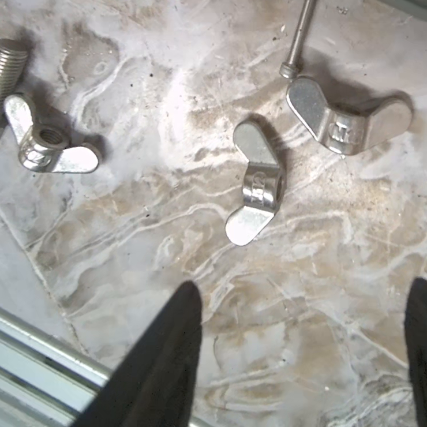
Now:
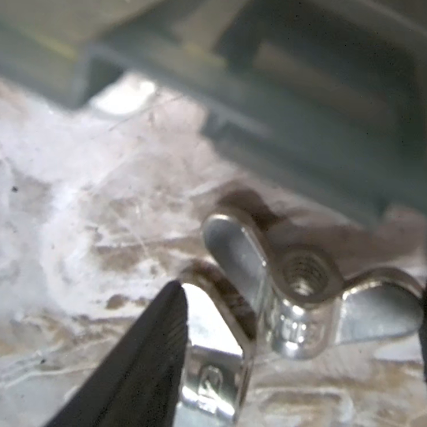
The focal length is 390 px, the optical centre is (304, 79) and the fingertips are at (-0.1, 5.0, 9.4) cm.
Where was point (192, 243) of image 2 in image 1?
[249, 101]
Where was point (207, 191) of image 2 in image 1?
[258, 62]
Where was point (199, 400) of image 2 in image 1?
[252, 195]
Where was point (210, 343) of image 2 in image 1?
[259, 159]
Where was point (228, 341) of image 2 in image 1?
[271, 161]
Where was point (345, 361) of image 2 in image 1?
[342, 184]
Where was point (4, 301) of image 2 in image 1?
[130, 164]
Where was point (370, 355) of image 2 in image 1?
[357, 176]
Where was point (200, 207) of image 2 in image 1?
[255, 73]
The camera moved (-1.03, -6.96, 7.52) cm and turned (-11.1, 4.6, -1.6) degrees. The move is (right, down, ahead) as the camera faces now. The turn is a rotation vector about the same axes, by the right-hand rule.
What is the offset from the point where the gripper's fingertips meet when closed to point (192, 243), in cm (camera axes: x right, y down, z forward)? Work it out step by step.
Same point in image 1: (249, 101)
Lens distortion: small
Without the rotation = (249, 101) rotated by (11.1, -4.6, 1.6) degrees = (216, 23)
Disparity in y = 23 − 243 = -220 px
Pixels from centre = 23 − 79 = -56 px
Depth = (focal length × move down − pixels from centre × move ahead) / disparity = (390 × (-6.96) − (-56) × 7.52) / (-220) = (-2714.4 − (-421.12)) / (-220) = -2293.28 / (-220) = 10.4 cm
Right of the camera ≈ -3.0 cm
Down from the camera ≈ 4.1 cm
Offset = (right, down, depth) − fingertips = (-3.0, 4.1, 10.4) − (-0.1, 5.0, 9.4) = (-2.9, -0.9, 1.0) cm
If I closed now, would that point be between the fingertips? maybe
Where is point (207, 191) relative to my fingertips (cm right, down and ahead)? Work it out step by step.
Same point in image 1: (258, 62)
Lens distortion: small
Without the rotation = (258, 62) rotated by (11.1, -4.6, 1.6) degrees = (226, -18)
Disparity in y = -18 − 191 = -209 px
Pixels from centre = -18 − 79 = -97 px
Depth = (focal length × move down − pixels from centre × move ahead) / disparity = (390 × (-6.96) − (-97) × 7.52) / (-209) = (-2714.4 − (-729.44)) / (-209) = -1984.96 / (-209) = 9.5 cm
Right of the camera = (x − centre x) × depth / focal length = (207 − 304) × 9.5 / 390 = -2.4 cm
Down from the camera = (y − centre y) × depth / focal length = (191 − 79) × 9.5 / 390 = 2.7 cm
Offset = (right, down, depth) − fingertips = (-2.4, 2.7, 9.5) − (-0.1, 5.0, 9.4) = (-2.3, -2.3, 0.1) cm
If I closed now, would that point be between the fingertips? no
